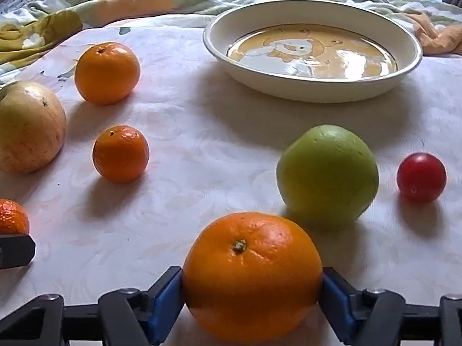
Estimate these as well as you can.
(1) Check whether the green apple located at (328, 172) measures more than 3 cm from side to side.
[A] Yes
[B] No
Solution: [A] Yes
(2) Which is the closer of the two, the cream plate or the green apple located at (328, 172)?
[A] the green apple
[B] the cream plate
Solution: [A] the green apple
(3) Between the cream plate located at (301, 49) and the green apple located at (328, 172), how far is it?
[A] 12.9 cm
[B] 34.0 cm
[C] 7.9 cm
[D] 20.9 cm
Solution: [D] 20.9 cm
